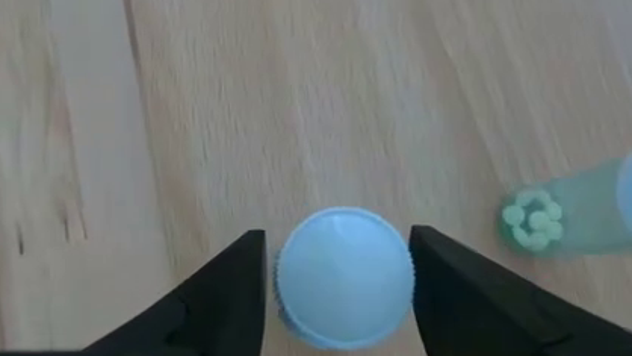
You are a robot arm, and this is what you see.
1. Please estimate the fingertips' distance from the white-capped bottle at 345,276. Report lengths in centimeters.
About 2.0cm.
